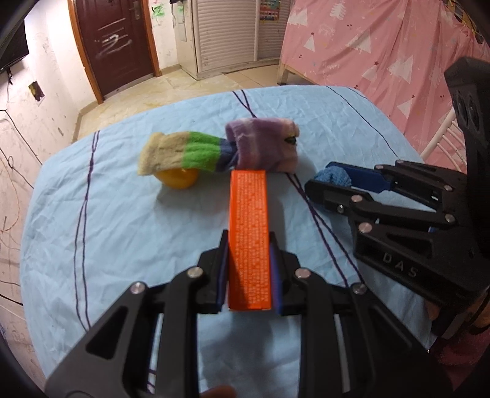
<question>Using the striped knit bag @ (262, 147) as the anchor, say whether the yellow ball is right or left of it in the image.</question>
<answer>left</answer>
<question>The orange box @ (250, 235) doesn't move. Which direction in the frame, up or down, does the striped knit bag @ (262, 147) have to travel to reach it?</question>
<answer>down</answer>
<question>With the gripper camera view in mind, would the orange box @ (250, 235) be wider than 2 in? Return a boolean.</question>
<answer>false</answer>
